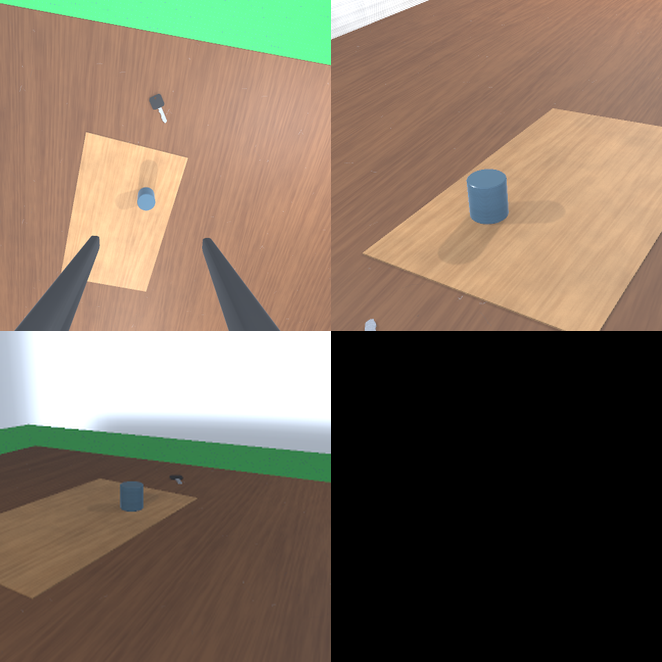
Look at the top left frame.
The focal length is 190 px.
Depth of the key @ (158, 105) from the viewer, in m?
0.400 m

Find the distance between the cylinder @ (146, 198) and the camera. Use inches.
16.0 in

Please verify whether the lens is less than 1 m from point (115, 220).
yes

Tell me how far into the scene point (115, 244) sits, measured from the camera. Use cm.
47.3 cm

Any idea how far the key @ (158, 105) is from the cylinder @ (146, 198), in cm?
19.7 cm

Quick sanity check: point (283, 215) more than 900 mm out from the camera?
no

